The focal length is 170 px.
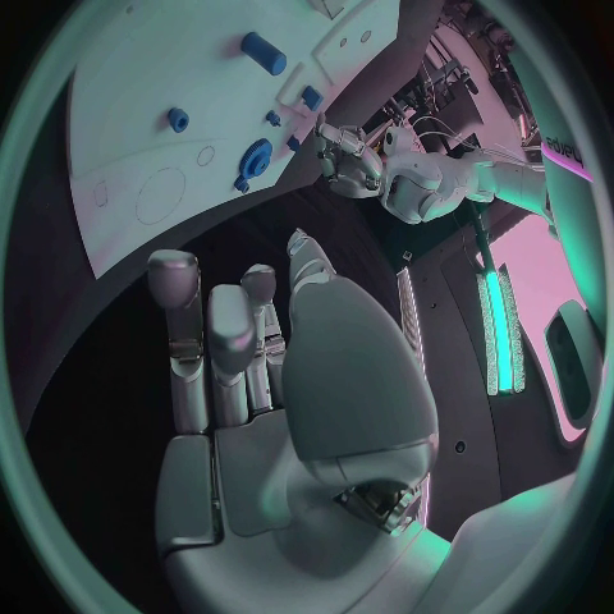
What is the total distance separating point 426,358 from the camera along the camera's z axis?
1307mm

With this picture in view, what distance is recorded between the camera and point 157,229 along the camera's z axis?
163mm

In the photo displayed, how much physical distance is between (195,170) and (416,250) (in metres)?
2.732

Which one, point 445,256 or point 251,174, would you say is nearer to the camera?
point 251,174

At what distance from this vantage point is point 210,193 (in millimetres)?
213

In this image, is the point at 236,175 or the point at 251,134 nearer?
the point at 251,134

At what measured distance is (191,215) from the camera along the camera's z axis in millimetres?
209

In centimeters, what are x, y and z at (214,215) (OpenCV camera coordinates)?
(-16.4, -13.6, 27.9)

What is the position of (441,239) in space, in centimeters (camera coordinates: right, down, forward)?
(200.3, -77.2, 192.6)

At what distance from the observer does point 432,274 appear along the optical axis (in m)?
1.785

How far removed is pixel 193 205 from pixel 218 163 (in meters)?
0.060

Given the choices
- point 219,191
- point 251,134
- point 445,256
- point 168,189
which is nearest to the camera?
point 168,189

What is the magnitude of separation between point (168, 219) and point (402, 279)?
103.44 inches

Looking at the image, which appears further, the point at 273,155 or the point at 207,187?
the point at 273,155

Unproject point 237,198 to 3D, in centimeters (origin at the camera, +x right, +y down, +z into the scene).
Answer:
(-13.1, -17.4, 30.6)

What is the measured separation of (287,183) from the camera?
1.549 feet

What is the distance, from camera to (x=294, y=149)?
0.905 ft

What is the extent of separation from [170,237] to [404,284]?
2521 millimetres

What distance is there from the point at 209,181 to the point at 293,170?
311 millimetres

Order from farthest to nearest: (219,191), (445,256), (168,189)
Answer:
(445,256) → (219,191) → (168,189)

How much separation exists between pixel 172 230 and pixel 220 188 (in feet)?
0.297

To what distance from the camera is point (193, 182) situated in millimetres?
166

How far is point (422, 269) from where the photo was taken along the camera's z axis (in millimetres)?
1991
